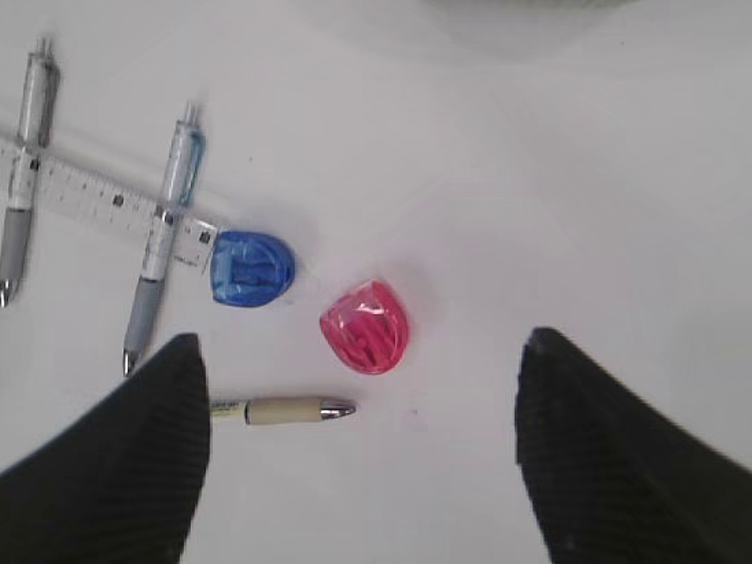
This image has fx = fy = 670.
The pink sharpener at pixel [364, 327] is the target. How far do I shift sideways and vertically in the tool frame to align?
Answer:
right: 0.6 cm, down: 11.2 cm
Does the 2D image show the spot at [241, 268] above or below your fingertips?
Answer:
above
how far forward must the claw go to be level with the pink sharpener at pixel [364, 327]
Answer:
roughly 17.0 cm
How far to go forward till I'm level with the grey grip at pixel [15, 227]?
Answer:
roughly 23.1 cm
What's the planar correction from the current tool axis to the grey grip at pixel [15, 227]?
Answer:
left: 17.8 cm, down: 8.5 cm
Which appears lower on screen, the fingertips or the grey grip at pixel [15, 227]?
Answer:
the fingertips
